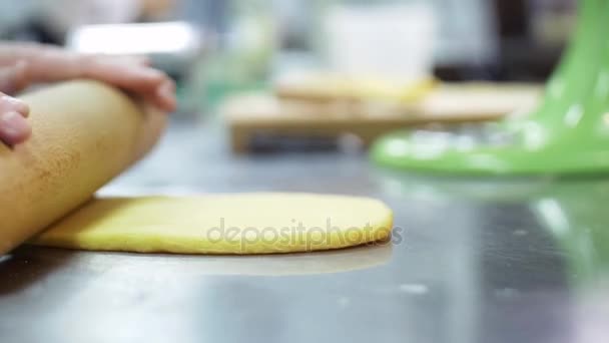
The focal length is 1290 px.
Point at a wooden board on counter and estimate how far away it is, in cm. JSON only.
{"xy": [373, 113], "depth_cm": 142.3}
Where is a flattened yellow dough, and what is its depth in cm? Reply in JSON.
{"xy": [222, 224], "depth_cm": 88.1}
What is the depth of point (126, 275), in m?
0.820
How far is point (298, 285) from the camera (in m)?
0.794
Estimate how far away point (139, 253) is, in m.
0.867
